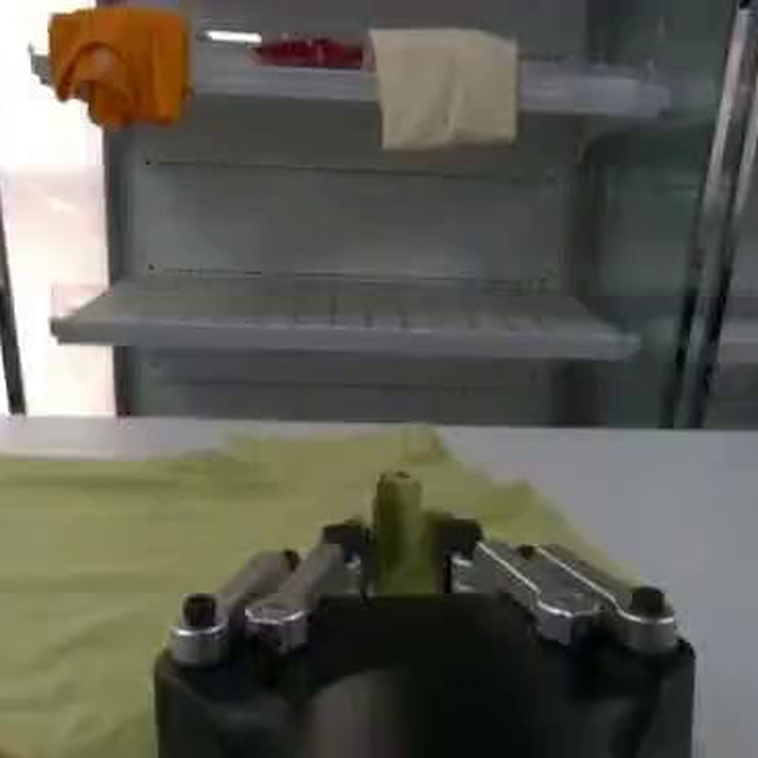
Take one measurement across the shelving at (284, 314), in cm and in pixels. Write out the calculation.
Physical size ≈ 85.9 cm
Opposite edges: (75, 309), (602, 323)
Apparent size = √((602 - 75)² + (323 - 309)²) = 527 px
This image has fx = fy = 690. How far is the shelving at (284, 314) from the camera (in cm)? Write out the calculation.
Depth = focal length · physical size / apparent size = 690 · 85.9 / 527 = 112.5 cm
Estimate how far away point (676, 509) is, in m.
0.41
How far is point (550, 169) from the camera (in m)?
1.34
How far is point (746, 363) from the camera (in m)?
1.10
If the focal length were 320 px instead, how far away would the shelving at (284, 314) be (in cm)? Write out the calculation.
Depth = focal length · physical size / apparent size = 320 · 85.9 / 527 = 52.2 cm
